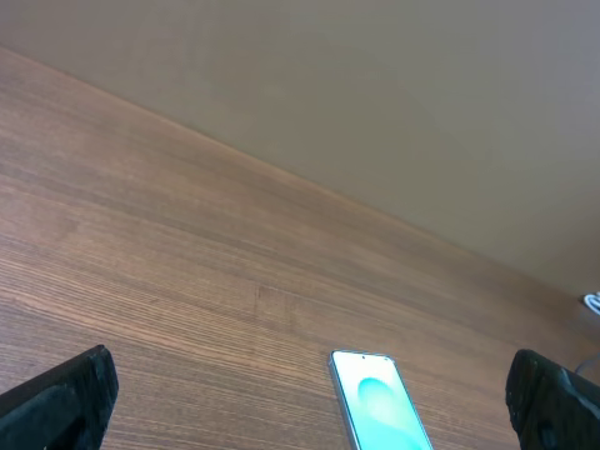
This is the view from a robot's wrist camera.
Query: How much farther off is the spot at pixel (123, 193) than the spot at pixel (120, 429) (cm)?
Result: 17.2 cm.
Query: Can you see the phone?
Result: Yes.
